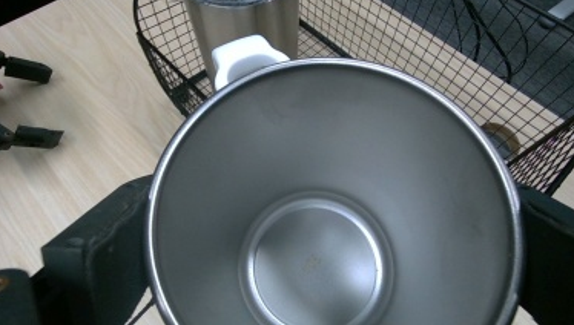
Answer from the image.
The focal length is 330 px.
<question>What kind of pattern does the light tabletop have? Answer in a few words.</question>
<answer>pale wood grain</answer>
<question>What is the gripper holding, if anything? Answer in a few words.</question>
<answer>a grey metal cup</answer>
<question>Estimate how far the spot at [352, 16] lies from the spot at [13, 97] in the physical scene.</question>
<answer>17.2 inches</answer>
<question>How far away from the viewer does the tumbler at [240, 11] sit?</question>
<answer>8.8 inches</answer>
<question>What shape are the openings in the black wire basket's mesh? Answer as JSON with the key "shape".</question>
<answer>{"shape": "square"}</answer>
